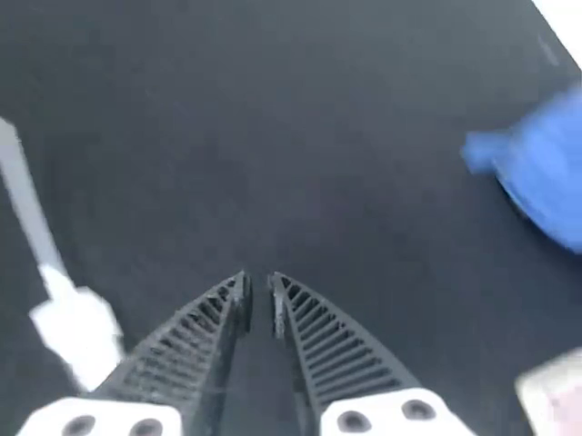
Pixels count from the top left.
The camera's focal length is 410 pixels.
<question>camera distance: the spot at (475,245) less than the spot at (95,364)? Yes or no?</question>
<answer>No</answer>
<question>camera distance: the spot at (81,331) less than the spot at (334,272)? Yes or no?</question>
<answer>Yes</answer>
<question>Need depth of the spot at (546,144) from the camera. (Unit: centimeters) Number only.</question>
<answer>24.1</answer>
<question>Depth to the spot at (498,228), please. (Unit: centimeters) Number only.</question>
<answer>25.4</answer>
